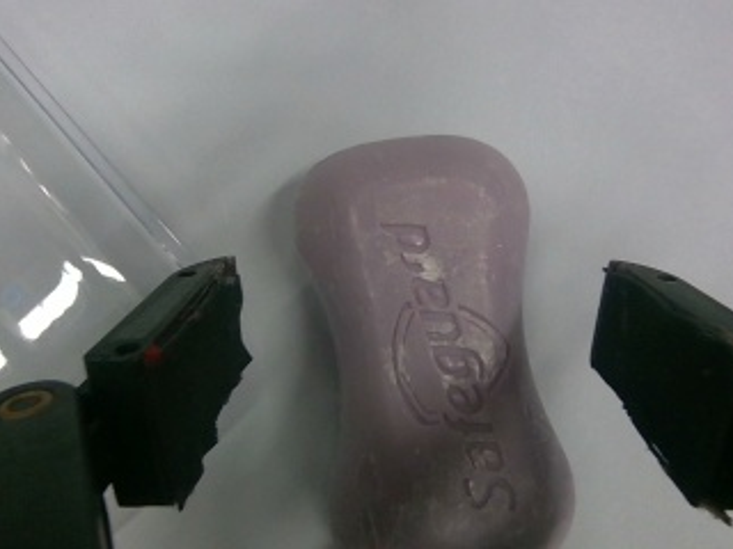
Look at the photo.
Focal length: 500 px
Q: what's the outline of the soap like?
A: Rounded hourglass, narrower in the middle
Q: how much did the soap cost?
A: I can't tell the price of the soap from a photo.
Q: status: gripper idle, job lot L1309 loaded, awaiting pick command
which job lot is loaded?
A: Lot L1309
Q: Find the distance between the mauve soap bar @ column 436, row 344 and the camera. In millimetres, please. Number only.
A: 94
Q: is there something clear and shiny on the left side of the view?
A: Yes, there's a clear, shiny plastic-looking item on the left.
